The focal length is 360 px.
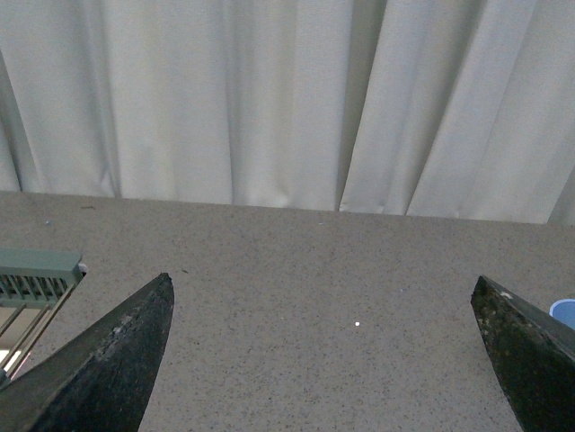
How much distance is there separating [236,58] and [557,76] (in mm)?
472

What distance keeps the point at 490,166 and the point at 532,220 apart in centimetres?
14.9

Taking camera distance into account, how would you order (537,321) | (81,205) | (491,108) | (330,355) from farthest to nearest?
(81,205) > (491,108) > (330,355) > (537,321)

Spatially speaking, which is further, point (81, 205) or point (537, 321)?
point (81, 205)

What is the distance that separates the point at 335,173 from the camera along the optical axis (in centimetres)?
60.7

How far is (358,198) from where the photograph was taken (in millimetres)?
633

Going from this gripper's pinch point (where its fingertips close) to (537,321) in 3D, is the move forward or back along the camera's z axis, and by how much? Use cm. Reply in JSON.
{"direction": "back", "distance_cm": 2.5}

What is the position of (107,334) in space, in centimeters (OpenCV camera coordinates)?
(-3.7, 2.3, 7.3)

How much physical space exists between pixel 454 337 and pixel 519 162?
0.342m

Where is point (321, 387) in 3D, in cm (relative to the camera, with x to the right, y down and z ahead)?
(3.6, 17.3, 37.2)

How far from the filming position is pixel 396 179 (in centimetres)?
62.5

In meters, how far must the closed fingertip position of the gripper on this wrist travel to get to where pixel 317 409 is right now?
0.303

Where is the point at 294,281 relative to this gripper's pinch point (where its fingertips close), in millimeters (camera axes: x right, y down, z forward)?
(0, 65, 399)

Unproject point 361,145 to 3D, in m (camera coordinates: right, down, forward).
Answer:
(0.118, -0.120, 0.569)

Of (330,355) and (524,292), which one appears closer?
(330,355)

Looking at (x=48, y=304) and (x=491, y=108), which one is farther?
(x=491, y=108)

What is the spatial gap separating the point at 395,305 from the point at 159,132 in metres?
0.453

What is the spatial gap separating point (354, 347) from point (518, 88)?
456 millimetres

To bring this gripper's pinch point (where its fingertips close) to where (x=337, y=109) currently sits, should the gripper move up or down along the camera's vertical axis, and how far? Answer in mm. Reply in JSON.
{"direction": "up", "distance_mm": 189}

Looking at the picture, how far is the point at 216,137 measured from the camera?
0.586 metres

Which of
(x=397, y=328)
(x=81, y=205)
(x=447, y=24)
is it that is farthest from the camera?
(x=81, y=205)

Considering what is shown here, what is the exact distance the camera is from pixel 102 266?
50.4 centimetres

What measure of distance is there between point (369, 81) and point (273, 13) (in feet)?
0.538

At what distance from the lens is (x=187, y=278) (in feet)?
1.615

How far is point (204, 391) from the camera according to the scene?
361mm

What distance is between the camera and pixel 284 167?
2.016 ft

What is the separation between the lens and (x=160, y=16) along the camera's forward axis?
49.4 centimetres
